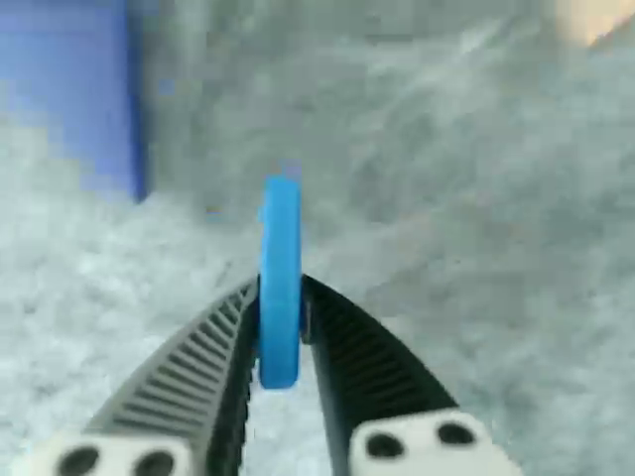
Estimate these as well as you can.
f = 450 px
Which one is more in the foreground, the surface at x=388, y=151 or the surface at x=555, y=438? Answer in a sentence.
Of the surface at x=388, y=151 and the surface at x=555, y=438, the one in front from the camera's view is the surface at x=388, y=151.
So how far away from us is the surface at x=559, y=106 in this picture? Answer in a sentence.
In camera coordinates, the surface at x=559, y=106 has a depth of 121 mm.
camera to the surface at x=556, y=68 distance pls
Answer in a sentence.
The depth of the surface at x=556, y=68 is 117 mm.
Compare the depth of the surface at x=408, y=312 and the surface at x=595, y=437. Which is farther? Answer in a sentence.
Of the surface at x=408, y=312 and the surface at x=595, y=437, the one with the larger depth is the surface at x=595, y=437.
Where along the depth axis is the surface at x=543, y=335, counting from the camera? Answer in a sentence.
Judging by eye, the surface at x=543, y=335 is 156 mm from the camera.
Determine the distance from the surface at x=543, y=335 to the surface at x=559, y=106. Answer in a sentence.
Measured in 3D, the distance from the surface at x=543, y=335 to the surface at x=559, y=106 is 79 mm.
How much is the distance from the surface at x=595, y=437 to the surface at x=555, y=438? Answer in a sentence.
The surface at x=595, y=437 and the surface at x=555, y=438 sit about 17 mm from each other.
